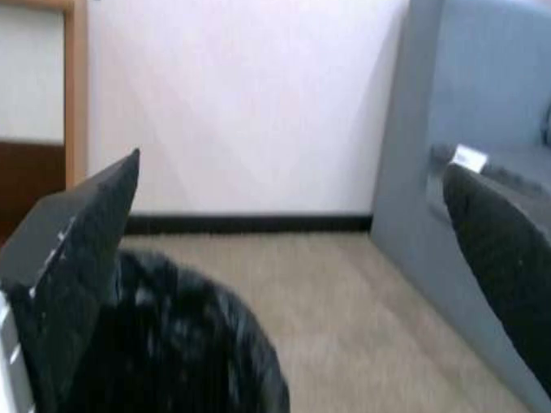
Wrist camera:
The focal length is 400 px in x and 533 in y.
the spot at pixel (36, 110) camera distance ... 55.1 cm
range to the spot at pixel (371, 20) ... 107.9 cm
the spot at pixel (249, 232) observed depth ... 110.5 cm
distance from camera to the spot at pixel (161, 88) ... 92.4 cm
